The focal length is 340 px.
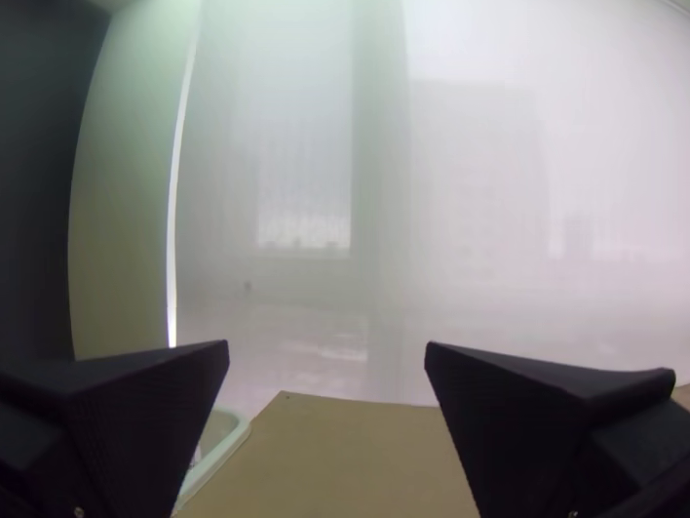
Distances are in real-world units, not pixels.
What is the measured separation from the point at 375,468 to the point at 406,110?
0.667 metres

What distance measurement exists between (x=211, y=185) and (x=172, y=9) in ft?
2.388

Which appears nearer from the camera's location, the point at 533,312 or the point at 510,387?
the point at 510,387

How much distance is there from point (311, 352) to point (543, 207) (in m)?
0.594

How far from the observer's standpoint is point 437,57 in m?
0.654

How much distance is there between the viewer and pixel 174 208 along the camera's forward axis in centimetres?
78.5

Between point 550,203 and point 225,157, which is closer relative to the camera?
point 550,203

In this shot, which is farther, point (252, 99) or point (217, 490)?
point (252, 99)

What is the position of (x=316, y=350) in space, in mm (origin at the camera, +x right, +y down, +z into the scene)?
(-62, 200, 713)

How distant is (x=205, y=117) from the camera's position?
0.769 metres

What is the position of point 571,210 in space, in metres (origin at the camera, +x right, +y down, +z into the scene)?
(0.494, -0.107, 0.605)

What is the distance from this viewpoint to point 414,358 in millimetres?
672

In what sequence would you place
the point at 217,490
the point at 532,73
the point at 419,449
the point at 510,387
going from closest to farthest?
the point at 510,387
the point at 217,490
the point at 419,449
the point at 532,73

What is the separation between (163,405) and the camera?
0.212 ft

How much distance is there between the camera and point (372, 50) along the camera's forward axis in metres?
0.682

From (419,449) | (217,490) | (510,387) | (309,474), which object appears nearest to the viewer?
(510,387)

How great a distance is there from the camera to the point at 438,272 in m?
0.665

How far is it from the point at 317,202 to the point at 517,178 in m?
0.434

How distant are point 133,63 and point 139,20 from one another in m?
0.221

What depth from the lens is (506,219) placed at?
63.7 centimetres

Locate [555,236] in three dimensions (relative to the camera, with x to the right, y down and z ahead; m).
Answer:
(0.448, -0.049, 0.615)

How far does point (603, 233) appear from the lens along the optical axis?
58.8 centimetres

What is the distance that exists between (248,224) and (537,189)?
64.7cm
